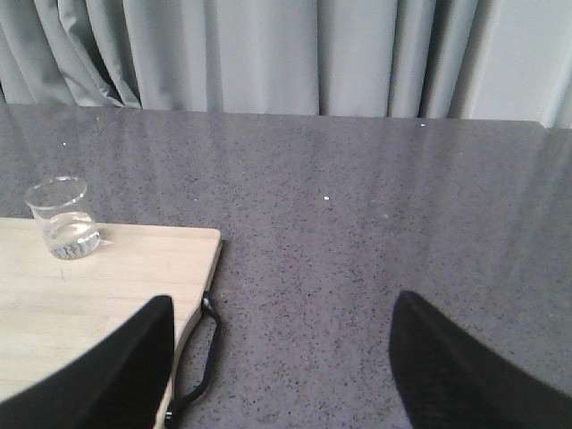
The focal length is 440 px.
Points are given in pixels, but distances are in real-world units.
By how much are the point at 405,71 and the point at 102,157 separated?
0.462m

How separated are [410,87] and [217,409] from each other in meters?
0.564

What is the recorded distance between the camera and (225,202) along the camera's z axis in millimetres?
510

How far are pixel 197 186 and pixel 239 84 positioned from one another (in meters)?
0.247

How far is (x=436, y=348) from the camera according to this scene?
89mm

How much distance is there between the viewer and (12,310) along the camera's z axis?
349 millimetres

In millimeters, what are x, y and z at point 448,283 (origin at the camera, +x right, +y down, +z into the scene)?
(147, 73, 407)

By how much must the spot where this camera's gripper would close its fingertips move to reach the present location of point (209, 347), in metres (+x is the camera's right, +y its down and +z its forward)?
(-0.063, 0.080, 0.227)

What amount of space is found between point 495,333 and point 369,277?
113mm

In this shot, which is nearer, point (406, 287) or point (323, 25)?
point (406, 287)

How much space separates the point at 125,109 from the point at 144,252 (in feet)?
1.308

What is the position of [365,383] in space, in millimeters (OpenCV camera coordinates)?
(55, 131, 322)

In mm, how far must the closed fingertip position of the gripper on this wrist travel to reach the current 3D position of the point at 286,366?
233

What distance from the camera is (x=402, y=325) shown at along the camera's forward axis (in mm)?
107

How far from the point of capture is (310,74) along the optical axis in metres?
0.686

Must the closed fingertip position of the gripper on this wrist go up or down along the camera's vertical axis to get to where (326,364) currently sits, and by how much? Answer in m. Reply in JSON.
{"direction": "down", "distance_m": 0.089}

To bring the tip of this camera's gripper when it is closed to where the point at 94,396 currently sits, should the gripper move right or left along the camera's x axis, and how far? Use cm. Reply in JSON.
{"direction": "left", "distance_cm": 3.1}

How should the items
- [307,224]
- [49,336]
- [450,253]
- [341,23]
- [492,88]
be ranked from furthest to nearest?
[492,88], [341,23], [307,224], [450,253], [49,336]

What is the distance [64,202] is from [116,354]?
1.154 feet

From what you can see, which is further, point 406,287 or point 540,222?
point 540,222

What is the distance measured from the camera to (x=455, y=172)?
1.890 feet

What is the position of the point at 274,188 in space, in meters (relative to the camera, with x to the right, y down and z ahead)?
(-0.018, -0.021, 0.537)

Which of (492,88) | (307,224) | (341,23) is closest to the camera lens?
(307,224)

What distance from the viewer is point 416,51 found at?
0.661 meters

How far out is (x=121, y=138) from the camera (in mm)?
639

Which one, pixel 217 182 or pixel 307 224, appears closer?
pixel 307 224

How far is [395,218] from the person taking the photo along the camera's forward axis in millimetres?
489
